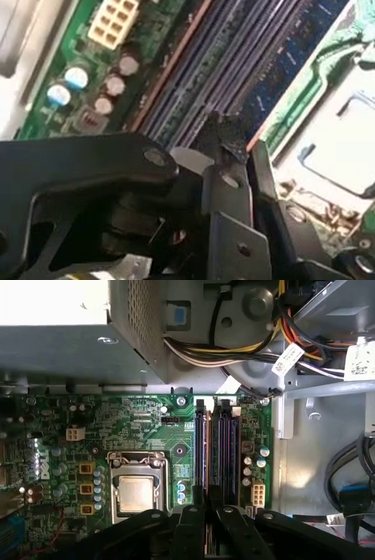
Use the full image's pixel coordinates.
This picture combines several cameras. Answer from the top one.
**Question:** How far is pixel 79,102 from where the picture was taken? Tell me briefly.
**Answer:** Depth: 195 mm.

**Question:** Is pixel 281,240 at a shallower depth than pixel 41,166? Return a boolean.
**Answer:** false

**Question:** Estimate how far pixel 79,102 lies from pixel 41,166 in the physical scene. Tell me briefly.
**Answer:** That's roughly 108 mm.

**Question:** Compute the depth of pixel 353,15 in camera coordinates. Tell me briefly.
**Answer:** Roughly 180 mm from the viewpoint.

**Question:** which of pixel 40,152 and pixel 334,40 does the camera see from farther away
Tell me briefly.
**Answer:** Pixel 334,40 is further away.

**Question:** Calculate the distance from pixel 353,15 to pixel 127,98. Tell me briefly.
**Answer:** About 86 mm apart.

